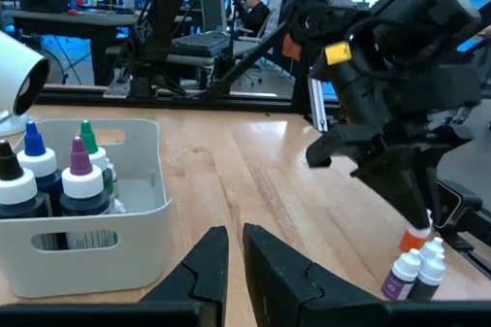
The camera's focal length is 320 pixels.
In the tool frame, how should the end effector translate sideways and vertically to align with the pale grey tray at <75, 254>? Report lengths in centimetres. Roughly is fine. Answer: left by 11 and down by 8
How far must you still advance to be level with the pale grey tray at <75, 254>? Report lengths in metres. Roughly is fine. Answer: 0.10
